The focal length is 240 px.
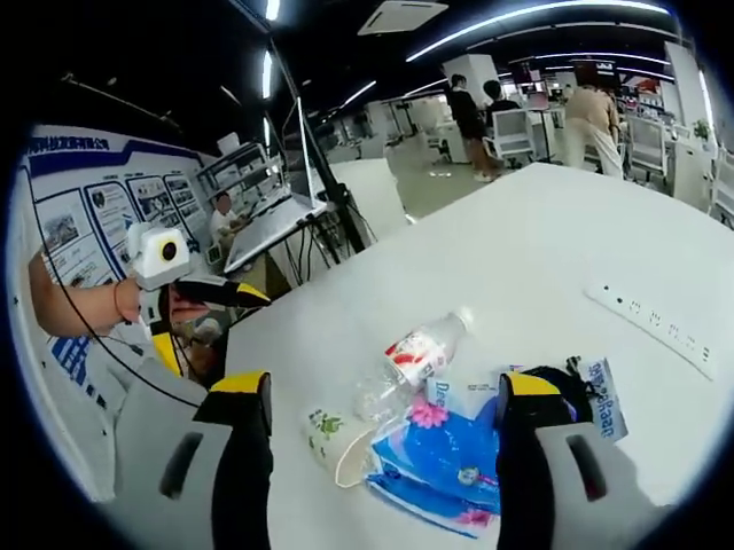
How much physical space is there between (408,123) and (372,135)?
0.85 metres

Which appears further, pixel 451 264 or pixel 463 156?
pixel 463 156

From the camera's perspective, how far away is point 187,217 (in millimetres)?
2587

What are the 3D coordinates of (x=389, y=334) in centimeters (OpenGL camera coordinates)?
(1.3, -9.8, -34.2)

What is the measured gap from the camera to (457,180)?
319.5 cm

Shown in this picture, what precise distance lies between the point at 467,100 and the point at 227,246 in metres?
3.83

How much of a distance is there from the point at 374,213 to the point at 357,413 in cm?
188.3

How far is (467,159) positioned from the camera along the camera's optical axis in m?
3.57

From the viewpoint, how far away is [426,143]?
14.363 feet

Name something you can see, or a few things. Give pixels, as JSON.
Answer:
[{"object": "white power strip", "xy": [654, 327]}, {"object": "dark coiled cable", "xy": [578, 394]}]

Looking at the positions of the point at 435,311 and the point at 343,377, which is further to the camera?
the point at 435,311

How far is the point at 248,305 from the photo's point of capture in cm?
26.7

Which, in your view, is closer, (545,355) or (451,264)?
(545,355)

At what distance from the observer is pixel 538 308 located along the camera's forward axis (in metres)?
0.28

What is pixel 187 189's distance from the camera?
284.0 centimetres

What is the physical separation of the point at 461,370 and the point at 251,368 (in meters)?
0.35

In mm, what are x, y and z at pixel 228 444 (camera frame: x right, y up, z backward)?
(-44, -51, -45)

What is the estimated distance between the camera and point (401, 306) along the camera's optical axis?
1.254 feet
